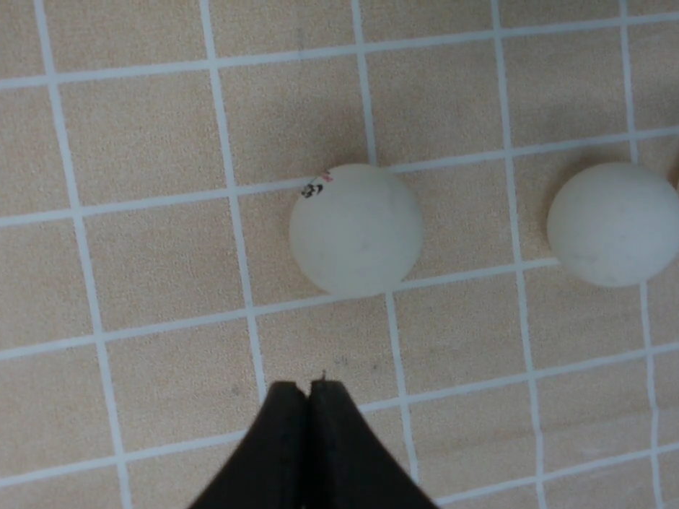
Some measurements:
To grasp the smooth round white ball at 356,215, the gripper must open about 3.8 cm.
